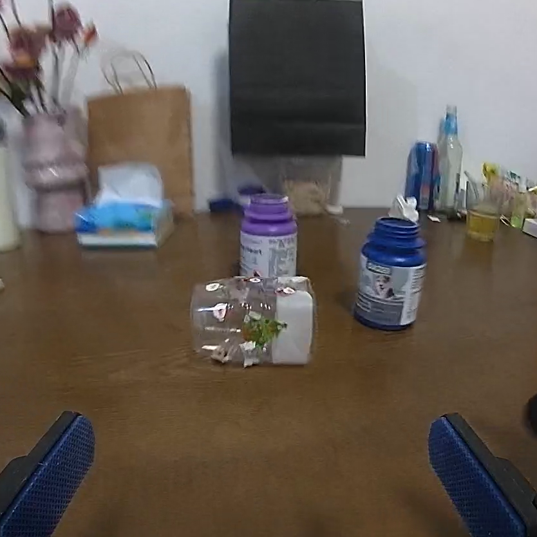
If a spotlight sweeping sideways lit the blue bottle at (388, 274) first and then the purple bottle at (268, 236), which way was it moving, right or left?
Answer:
left
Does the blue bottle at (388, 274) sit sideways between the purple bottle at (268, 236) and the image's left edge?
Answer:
no
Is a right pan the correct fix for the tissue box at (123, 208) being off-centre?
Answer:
no
